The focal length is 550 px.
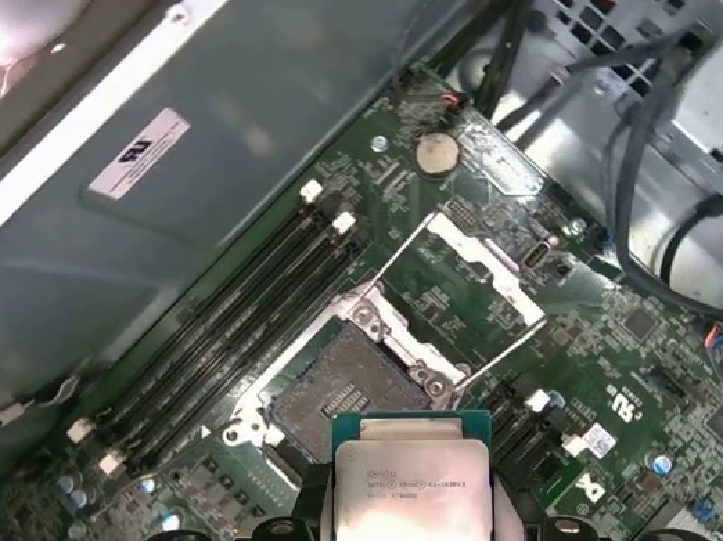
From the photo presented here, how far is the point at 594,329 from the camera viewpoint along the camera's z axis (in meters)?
0.251

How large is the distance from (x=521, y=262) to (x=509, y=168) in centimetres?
4.7

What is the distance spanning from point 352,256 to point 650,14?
0.529 ft

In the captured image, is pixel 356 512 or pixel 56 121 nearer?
pixel 56 121

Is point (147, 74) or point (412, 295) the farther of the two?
point (412, 295)

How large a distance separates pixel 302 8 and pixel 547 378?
0.186 meters

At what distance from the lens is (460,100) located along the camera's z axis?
245 millimetres

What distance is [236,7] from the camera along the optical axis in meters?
0.122

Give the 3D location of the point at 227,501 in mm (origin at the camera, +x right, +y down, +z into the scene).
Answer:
(-60, 104, 247)

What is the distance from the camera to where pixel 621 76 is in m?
0.264

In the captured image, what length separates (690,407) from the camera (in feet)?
0.796

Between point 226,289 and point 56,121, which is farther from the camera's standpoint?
point 226,289

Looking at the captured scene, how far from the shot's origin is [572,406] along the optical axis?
248mm

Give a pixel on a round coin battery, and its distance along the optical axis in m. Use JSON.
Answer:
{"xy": [438, 150], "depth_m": 0.256}

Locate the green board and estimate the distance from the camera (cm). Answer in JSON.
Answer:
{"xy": [661, 397], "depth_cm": 24.6}

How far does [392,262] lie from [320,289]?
0.036m

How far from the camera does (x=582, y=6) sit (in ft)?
0.814

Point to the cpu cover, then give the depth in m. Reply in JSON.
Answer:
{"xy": [488, 262], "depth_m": 0.255}

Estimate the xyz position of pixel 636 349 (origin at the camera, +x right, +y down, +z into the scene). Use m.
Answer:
(0.127, 0.037, 0.249)

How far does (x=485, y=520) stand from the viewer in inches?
5.85
